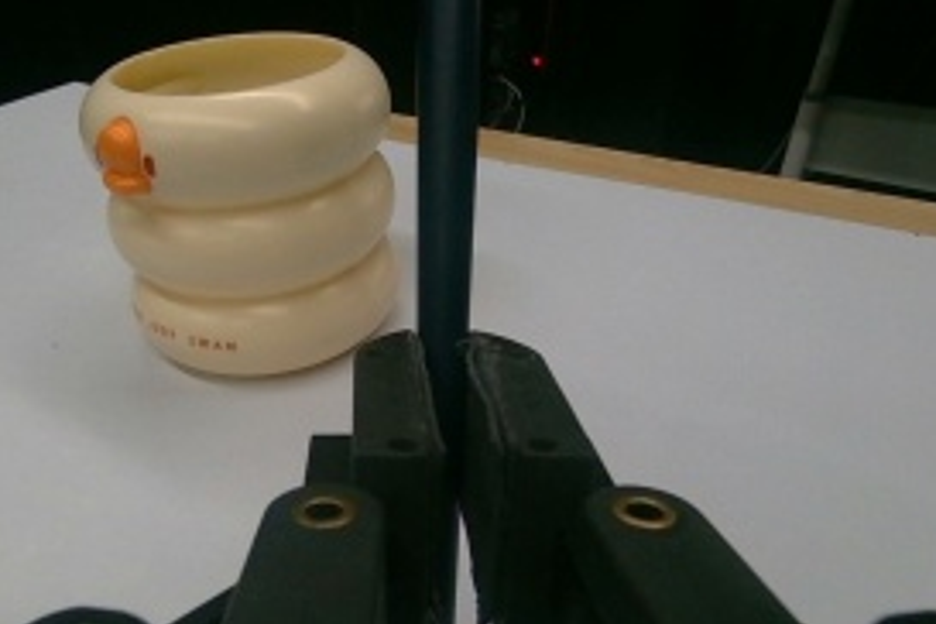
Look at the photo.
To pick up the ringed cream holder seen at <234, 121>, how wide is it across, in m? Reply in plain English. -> From the image, the width of the ringed cream holder seen at <234, 121> is estimated at 0.094 meters.
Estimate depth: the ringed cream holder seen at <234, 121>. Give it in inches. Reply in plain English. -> The ringed cream holder seen at <234, 121> is at a depth of 8.2 inches.
